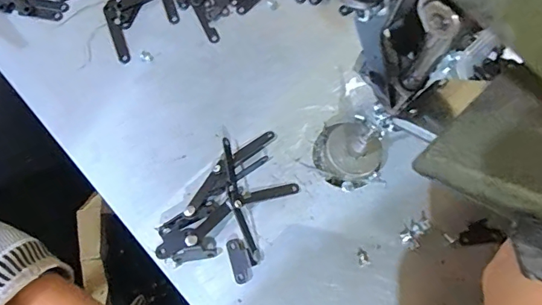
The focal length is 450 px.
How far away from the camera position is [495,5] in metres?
0.09

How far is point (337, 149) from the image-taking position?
317 millimetres

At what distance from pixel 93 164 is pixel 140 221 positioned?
0.06 m

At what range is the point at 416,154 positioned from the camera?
1.084 ft

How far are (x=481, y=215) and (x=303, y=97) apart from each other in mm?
151

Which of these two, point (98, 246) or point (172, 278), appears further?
point (98, 246)

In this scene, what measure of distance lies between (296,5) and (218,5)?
62 millimetres

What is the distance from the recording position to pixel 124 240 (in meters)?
0.62

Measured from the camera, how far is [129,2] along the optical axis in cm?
35.6

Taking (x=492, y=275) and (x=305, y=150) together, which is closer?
(x=492, y=275)

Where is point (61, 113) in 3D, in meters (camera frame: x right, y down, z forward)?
(-0.157, -0.030, 0.331)

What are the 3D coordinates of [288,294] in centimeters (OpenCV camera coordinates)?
(1.1, 9.5, 30.1)

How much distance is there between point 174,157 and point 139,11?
12.4 cm

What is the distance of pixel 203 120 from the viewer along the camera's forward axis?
0.33 meters

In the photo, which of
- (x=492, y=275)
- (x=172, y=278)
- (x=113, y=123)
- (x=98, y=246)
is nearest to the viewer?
(x=492, y=275)

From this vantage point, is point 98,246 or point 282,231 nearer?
point 282,231

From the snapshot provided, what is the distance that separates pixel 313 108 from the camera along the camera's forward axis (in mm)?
337

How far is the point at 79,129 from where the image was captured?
0.33 m

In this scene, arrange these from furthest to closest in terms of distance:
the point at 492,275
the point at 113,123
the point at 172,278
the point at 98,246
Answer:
1. the point at 98,246
2. the point at 113,123
3. the point at 172,278
4. the point at 492,275

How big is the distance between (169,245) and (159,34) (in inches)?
6.46

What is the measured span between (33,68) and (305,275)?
0.26 metres

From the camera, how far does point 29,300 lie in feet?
0.91

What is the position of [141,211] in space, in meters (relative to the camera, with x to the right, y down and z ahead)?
(-0.090, 0.041, 0.309)
